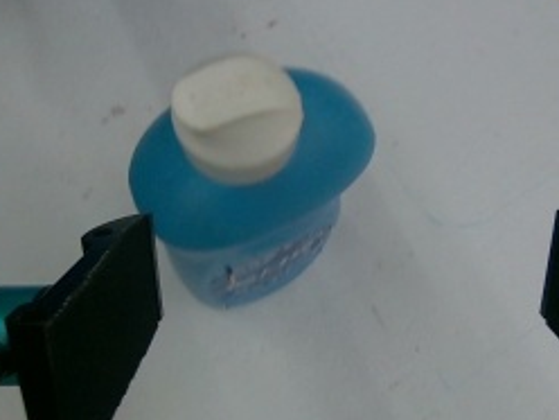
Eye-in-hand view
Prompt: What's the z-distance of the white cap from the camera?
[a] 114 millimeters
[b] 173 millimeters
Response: [a]

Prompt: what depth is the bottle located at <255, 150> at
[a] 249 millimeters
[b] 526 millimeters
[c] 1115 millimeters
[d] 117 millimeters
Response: [d]

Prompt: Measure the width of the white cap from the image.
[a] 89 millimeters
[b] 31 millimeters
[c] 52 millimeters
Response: [b]

